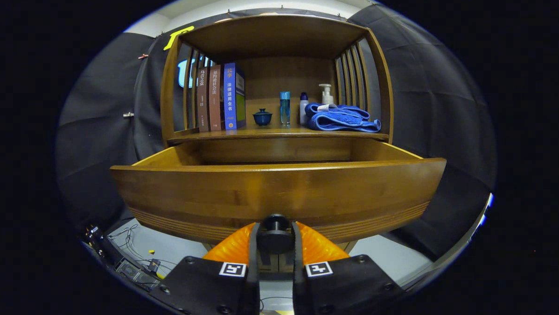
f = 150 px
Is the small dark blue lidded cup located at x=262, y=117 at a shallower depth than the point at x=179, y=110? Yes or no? Yes.
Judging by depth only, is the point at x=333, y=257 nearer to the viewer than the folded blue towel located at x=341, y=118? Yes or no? Yes.
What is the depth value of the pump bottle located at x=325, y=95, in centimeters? Looks like 52.6 centimeters.
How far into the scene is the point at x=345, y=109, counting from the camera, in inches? I'd say 14.2 inches.
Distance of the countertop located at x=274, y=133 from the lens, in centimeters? The depth is 30.4 centimeters.
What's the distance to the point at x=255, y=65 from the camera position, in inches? Maybe 21.9 inches.
